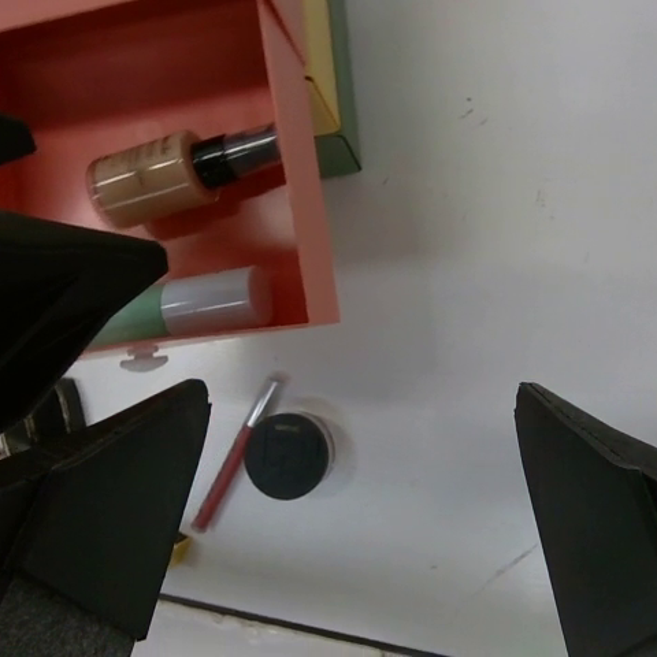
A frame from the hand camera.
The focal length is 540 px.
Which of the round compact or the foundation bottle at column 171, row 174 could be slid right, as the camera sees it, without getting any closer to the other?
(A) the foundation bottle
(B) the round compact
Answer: (B) the round compact
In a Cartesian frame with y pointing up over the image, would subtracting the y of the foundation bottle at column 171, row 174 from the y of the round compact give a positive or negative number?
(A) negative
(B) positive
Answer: (A) negative
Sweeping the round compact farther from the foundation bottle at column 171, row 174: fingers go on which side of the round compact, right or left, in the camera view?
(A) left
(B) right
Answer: (A) left
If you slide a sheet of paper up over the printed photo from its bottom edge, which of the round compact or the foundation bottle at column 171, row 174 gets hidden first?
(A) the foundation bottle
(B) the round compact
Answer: (B) the round compact
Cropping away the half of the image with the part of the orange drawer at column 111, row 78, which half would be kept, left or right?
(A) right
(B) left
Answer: (A) right
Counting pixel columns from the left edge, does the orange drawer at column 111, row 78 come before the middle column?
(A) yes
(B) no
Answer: (A) yes
